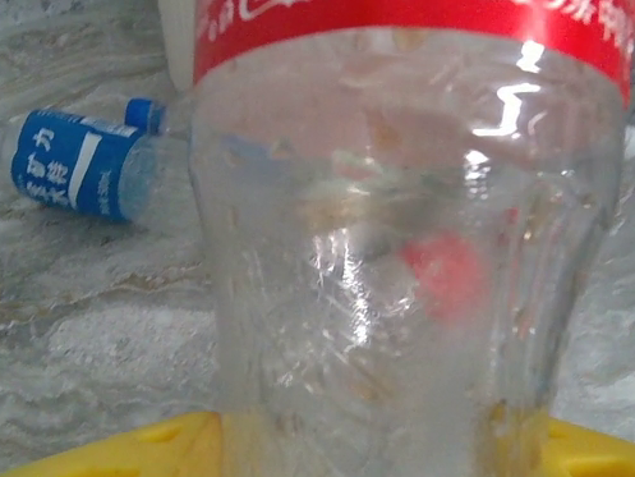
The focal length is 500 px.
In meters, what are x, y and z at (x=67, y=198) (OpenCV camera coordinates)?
(-0.158, -0.025, 0.322)

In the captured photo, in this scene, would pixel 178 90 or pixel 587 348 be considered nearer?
pixel 587 348

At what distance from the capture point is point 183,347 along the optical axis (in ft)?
1.001

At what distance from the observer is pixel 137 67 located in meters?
0.472

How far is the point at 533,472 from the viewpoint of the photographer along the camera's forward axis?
0.212ft

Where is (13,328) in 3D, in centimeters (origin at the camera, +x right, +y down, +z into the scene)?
(-17.7, 5.2, 29.7)

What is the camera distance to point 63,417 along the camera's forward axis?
27.0 centimetres

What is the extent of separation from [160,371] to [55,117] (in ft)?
0.568

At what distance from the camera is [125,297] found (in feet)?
1.052

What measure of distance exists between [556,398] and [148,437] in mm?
309

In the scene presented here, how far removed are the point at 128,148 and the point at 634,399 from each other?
1.224ft

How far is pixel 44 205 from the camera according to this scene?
35.7 centimetres

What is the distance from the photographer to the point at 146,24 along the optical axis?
519 millimetres

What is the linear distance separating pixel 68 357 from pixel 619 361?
0.363m

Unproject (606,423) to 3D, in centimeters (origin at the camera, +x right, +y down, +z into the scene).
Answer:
(18.7, 12.0, 31.2)

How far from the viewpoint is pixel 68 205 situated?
327mm

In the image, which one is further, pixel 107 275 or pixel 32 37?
pixel 32 37

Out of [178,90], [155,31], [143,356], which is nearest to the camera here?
[143,356]

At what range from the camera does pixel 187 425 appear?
82mm

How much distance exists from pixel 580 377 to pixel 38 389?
33.7 centimetres

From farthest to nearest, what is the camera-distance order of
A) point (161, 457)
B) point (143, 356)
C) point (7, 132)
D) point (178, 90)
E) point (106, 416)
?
point (178, 90)
point (7, 132)
point (143, 356)
point (106, 416)
point (161, 457)

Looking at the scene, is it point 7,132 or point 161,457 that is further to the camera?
point 7,132

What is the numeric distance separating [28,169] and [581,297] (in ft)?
1.298
